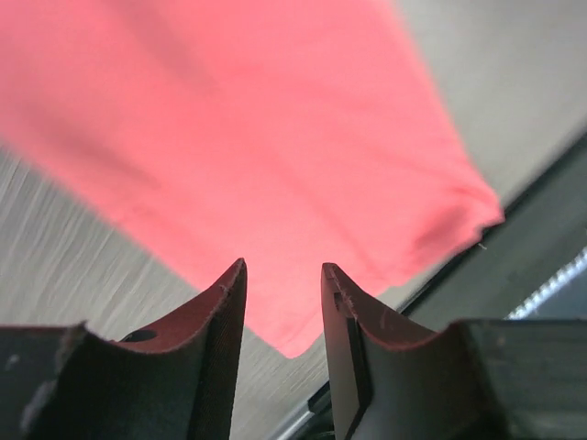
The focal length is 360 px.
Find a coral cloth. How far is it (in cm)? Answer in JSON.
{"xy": [273, 133], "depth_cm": 24.7}
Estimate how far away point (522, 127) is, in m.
0.282
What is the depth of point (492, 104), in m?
0.267
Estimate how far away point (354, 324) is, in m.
0.081
